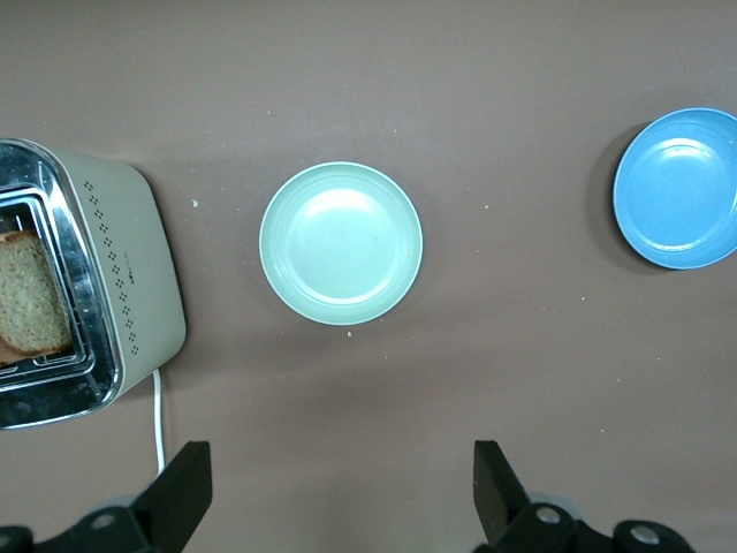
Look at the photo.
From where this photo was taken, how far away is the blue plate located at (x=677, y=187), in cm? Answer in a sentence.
Its depth is about 56.6 centimeters.
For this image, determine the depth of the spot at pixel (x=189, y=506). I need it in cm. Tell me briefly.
About 13.3 centimeters from the camera.
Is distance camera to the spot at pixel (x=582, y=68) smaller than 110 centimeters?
yes
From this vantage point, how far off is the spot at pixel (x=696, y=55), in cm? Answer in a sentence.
It's about 55.2 centimeters away.
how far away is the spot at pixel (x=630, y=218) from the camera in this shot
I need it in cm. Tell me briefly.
Estimated at 56.9 centimeters.
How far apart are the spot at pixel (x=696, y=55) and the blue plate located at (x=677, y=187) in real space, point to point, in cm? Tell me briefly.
Around 16.2 centimeters.
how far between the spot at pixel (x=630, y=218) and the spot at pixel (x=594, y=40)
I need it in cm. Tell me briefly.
Around 22.4 centimeters.
